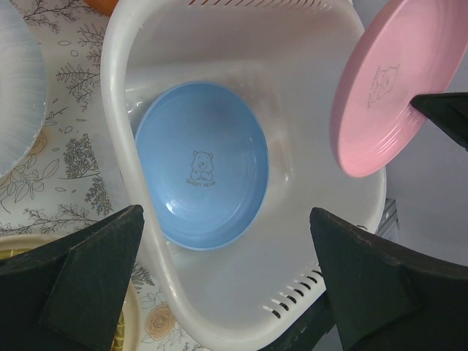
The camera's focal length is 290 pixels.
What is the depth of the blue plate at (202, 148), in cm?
35.2
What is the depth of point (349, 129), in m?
0.275
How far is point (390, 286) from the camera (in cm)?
7.6
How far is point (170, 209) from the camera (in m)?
0.329
